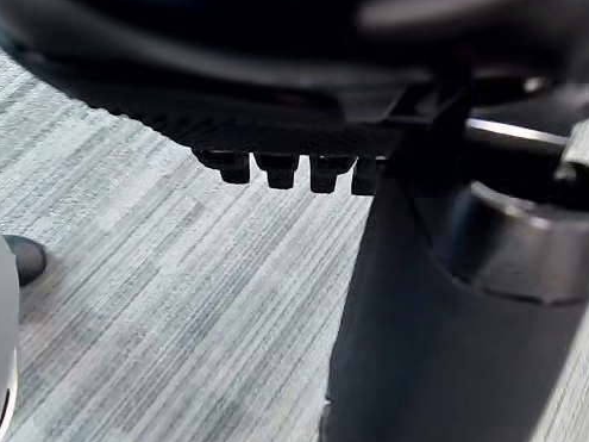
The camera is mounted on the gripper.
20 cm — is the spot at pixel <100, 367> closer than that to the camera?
no
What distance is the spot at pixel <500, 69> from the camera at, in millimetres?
approximately 44 mm
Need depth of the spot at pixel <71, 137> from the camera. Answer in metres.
approximately 0.53 m
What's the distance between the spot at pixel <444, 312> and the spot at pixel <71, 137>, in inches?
approximately 24 in
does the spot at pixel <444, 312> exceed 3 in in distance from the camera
no
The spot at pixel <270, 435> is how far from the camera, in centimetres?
approximately 51 cm
